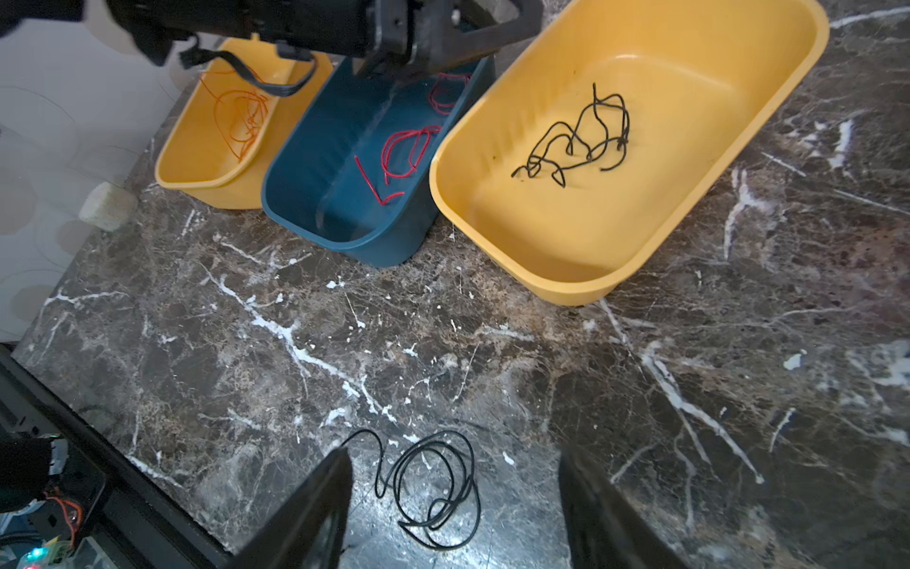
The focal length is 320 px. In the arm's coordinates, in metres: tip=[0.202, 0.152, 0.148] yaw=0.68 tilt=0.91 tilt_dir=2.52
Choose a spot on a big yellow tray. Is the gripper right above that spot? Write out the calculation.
Big yellow tray: at (706, 64)
Going straight down, the gripper lands at: (517, 441)
Gap right in the picture ≈ 0.172 m
Gap up in the picture ≈ 0.256 m
Picture right, in the arm's axes = (cos(yaw), sin(yaw)) = (cos(0.68), sin(0.68)) = (0.778, 0.629)
Picture up, in the arm's axes = (-sin(yaw), cos(yaw)) = (-0.629, 0.778)
Move = gap right × picture right + gap up × picture up = 0.172 × (0.778, 0.629) + 0.256 × (-0.629, 0.778) = (-0.027, 0.307) m
Goal = tip + move = (0.202, 0.152) + (-0.027, 0.307) = (0.175, 0.459) m
Distance to move = √((-0.027)² + 0.307²) = 0.308 m
Lined up (within 0.02 m)? 0.308 ≥ 0.02, so no
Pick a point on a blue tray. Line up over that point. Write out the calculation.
Blue tray: at (317, 196)
Going straight down, the gripper lands at: (517, 441)
Gap right in the picture ≈ -0.191 m
Gap up in the picture ≈ 0.222 m
Picture right, in the arm's axes = (cos(yaw), sin(yaw)) = (cos(0.68), sin(0.68)) = (0.778, 0.629)
Picture up, in the arm's axes = (-sin(yaw), cos(yaw)) = (-0.629, 0.778)
Move = gap right × picture right + gap up × picture up = -0.191 × (0.778, 0.629) + 0.222 × (-0.629, 0.778) = (-0.288, 0.053) m
Goal = tip + move = (0.202, 0.152) + (-0.288, 0.053) = (-0.086, 0.205) m
Distance to move = √((-0.288)² + 0.053²) = 0.293 m
Already lined up (within 0.02 m)? 0.293 ≥ 0.02, so no
